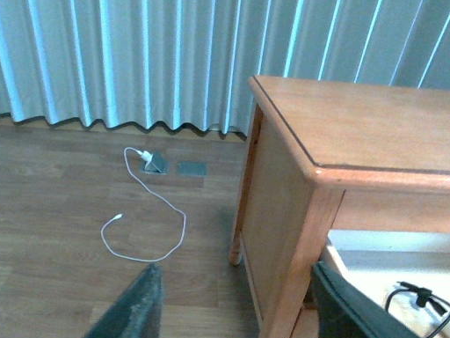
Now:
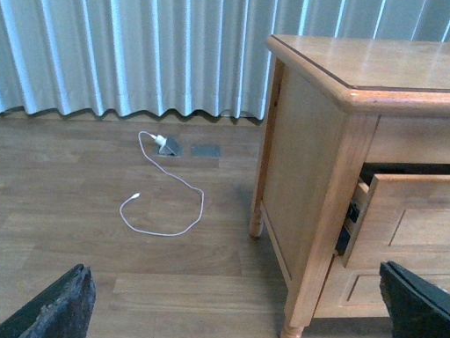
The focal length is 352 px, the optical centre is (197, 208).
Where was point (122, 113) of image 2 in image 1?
[110, 124]
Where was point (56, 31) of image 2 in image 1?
[45, 41]
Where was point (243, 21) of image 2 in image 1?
[233, 39]
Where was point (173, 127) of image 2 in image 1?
[160, 140]
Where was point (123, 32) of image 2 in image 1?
[112, 44]
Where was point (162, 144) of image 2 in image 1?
[148, 160]
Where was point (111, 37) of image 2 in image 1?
[100, 49]
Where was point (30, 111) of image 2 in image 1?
[17, 118]
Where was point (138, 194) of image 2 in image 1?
[121, 215]
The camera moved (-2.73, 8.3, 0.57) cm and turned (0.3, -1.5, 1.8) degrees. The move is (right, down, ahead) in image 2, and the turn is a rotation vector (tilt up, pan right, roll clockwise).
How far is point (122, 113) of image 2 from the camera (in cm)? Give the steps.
Match in image 1: (110, 124)
Lens distortion: small
Without the rotation = (110, 124) rotated by (-0.3, 1.5, -1.8) degrees = (117, 129)
Disparity in y = 129 - 113 = 16 px
Pixels from centre = 129 - 208 = -79 px
Depth = (focal length × move down - pixels from centre × move ahead) / disparity = (352 × 8.3 - (-79) × 0.57) / 16 = (2921.6 - (-45.03)) / 16 = 2966.63 / 16 = 185.4 cm
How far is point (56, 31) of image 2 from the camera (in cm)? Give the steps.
Match in image 1: (45, 41)
Lens distortion: small
Without the rotation = (45, 41) rotated by (-0.3, 1.5, -1.8) degrees = (51, 50)
Disparity in y = 50 - 31 = 19 px
Pixels from centre = 50 - 208 = -158 px
Depth = (focal length × move down - pixels from centre × move ahead) / disparity = (352 × 8.3 - (-158) × 0.57) / 19 = (2921.6 - (-90.06)) / 19 = 3011.66 / 19 = 158.5 cm
